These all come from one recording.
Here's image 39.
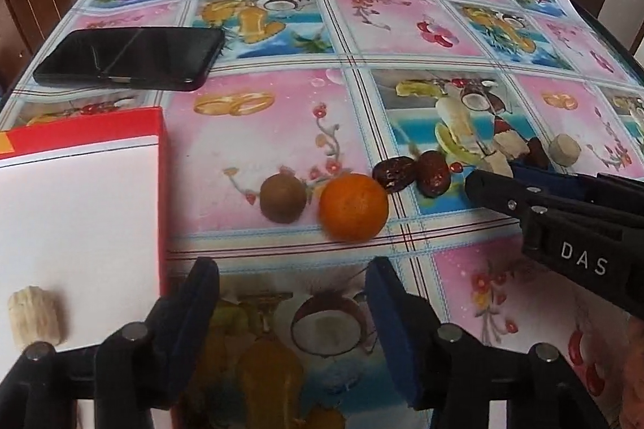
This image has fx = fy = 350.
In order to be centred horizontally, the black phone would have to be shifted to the right.
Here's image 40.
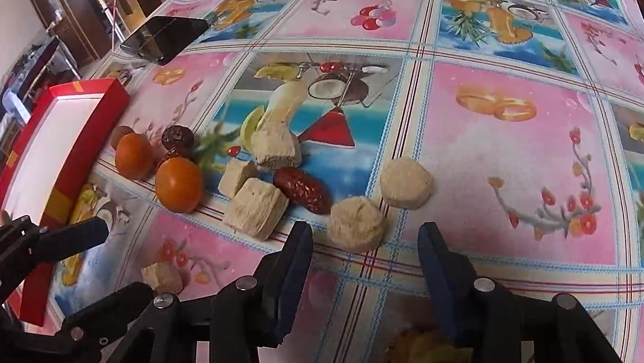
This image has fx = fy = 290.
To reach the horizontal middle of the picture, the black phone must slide right.
